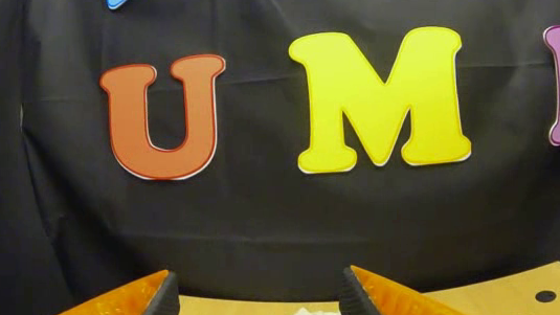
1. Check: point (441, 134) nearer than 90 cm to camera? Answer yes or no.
yes
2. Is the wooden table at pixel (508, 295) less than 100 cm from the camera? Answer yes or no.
yes
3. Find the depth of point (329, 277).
about 66.4 cm
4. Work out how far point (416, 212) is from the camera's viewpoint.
about 61.1 cm
